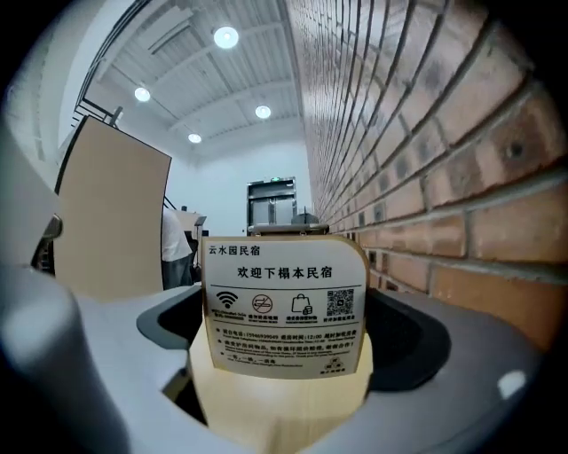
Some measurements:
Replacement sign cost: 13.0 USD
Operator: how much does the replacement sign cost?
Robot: The replacement sign costs 13.0 USD.
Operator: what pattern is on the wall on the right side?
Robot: brick with mortar lines
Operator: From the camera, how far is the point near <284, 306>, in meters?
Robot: 0.07 m.
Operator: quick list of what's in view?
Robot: A sign with Chinese text, a brick wall, a tan panel, round ceiling lights, a partly hidden person and the gripper's dark-tipped jaws.
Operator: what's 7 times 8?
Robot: 56
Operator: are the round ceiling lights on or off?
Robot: The round ceiling lights are on.
